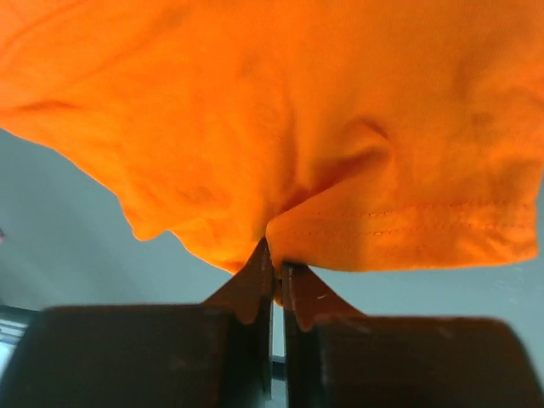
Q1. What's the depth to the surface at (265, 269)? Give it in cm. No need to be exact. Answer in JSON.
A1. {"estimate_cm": 11}

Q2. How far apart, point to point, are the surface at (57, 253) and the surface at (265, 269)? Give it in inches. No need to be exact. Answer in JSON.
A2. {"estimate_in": 8}

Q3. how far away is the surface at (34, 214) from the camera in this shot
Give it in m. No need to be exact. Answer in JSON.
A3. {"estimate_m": 0.20}

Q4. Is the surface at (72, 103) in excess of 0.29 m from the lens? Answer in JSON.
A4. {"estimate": false}

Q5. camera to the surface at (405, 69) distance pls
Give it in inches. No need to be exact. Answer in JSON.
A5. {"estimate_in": 3}

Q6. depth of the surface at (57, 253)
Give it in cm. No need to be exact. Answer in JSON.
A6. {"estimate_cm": 23}

